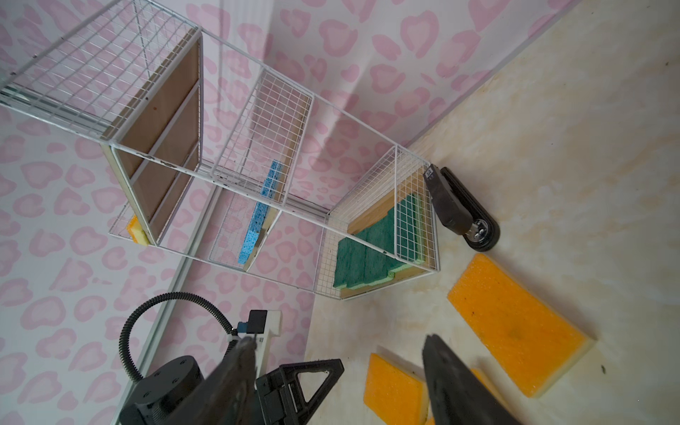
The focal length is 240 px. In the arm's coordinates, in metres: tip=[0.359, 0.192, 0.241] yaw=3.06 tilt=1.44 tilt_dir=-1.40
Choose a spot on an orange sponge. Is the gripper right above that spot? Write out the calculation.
Orange sponge: pixel (534, 343)
Spot straight below the gripper: (627, 406)
Error right in the picture ≈ -0.026 m
Error up in the picture ≈ 0.045 m
Picture right, in the arm's axes = (cos(yaw), sin(yaw)) = (cos(3.06), sin(3.06)) = (-0.997, 0.082)
Picture up, in the arm's axes = (-sin(yaw), cos(yaw)) = (-0.082, -0.997)
Move = error right * picture right + error up * picture up = -0.026 * (-0.997, 0.082) + 0.045 * (-0.082, -0.997) = (0.022, -0.047) m
New position = tip + move = (0.359, 0.192) + (0.022, -0.047) = (0.381, 0.145) m
Length of the move = sqrt(0.022^2 + (-0.047)^2) = 0.052 m
Lined up (within 0.02 m)? 0.052 >= 0.02, so no
